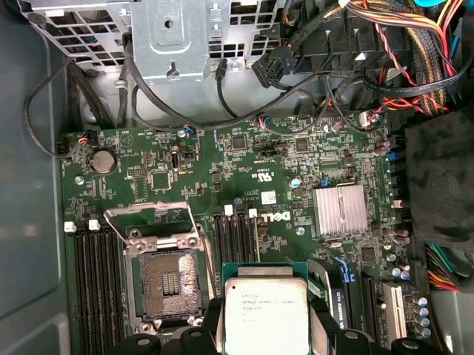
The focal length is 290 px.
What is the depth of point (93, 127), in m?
0.280
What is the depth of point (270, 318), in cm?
14.6
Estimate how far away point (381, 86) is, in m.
0.214
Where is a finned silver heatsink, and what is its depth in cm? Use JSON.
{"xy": [339, 210], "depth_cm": 26.3}
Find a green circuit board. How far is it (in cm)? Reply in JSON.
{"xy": [241, 166], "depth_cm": 26.9}
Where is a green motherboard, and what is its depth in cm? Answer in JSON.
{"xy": [250, 184], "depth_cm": 26.9}
